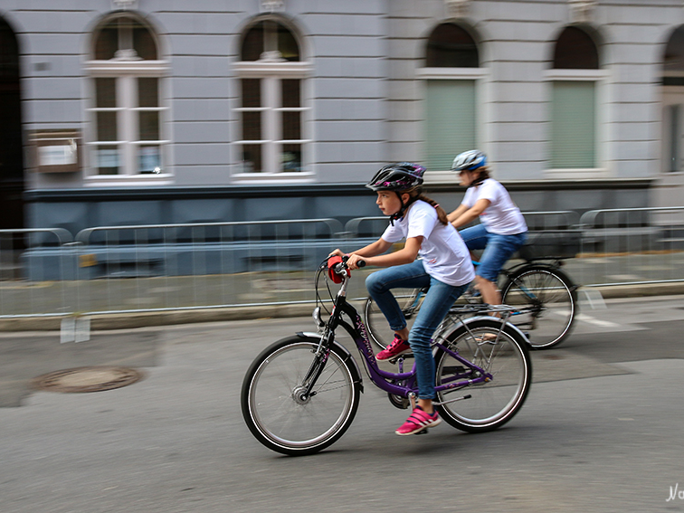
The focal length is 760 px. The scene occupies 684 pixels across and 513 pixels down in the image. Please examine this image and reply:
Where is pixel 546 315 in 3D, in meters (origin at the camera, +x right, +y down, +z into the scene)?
(1.93, 0.55, 7.16)

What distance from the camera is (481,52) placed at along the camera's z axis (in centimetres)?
1339

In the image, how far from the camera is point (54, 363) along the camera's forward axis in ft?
23.8

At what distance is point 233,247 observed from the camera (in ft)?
30.0

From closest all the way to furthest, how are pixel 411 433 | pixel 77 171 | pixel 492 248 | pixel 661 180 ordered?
pixel 411 433, pixel 492 248, pixel 77 171, pixel 661 180

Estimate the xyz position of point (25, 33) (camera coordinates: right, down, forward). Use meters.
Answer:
(-4.78, -3.36, 11.65)

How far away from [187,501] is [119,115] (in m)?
9.38

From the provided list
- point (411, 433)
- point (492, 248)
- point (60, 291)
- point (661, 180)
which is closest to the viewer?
point (411, 433)

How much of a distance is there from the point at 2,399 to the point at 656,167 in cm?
1228

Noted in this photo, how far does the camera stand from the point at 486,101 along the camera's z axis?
13.4m

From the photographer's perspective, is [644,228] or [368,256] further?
[644,228]

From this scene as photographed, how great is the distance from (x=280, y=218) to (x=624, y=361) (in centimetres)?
686

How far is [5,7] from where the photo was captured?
1158cm

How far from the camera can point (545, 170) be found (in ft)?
44.9

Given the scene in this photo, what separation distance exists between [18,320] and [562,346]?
591 centimetres

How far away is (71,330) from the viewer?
8460 millimetres

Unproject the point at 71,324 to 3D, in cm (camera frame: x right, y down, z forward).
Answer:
(-302, 76, 861)

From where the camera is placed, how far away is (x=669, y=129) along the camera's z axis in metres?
14.9

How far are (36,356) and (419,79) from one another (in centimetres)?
815

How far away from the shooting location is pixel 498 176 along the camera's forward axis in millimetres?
13439

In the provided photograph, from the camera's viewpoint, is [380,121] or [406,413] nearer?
[406,413]

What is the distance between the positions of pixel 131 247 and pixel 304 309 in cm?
214

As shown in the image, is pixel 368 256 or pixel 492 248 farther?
pixel 492 248
